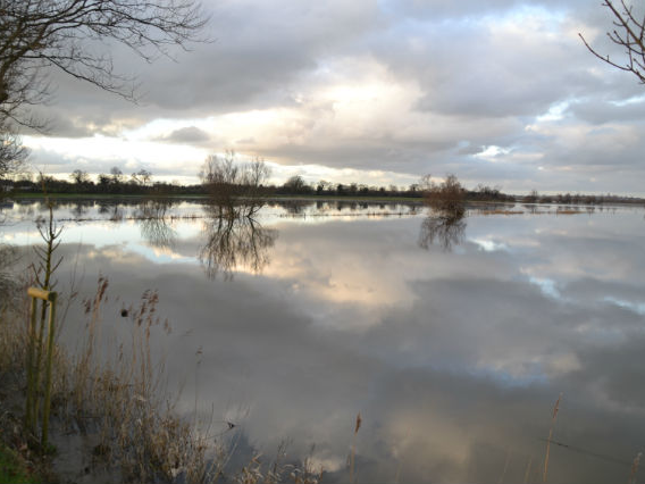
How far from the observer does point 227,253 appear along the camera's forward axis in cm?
1656

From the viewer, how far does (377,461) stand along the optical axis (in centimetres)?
426

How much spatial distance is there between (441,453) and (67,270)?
1180 cm

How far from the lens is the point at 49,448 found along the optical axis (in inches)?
147

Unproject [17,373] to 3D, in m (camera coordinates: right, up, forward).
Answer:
(-3.88, -1.67, 5.18)

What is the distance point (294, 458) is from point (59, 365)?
307 cm

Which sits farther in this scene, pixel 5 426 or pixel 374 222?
pixel 374 222

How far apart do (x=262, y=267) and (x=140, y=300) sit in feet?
16.6

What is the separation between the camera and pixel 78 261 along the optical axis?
1341 cm

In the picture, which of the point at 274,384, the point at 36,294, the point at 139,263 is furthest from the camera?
the point at 139,263

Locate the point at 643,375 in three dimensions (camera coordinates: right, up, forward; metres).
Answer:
(5.06, -2.11, 6.64)

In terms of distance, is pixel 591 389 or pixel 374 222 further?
pixel 374 222

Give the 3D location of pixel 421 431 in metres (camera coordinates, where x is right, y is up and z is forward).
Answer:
(1.15, -2.20, 4.83)

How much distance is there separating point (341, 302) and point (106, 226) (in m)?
19.5

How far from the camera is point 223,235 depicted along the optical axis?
73.4 ft

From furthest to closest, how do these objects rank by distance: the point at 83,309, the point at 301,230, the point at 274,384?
1. the point at 301,230
2. the point at 83,309
3. the point at 274,384

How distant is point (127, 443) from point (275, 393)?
1.92 meters

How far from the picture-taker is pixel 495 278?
43.8ft

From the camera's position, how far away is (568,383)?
6232 millimetres

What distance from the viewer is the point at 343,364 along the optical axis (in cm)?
662

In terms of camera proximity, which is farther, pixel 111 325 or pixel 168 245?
pixel 168 245

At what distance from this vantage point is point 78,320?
24.9 feet

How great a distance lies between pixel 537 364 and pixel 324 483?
4675mm
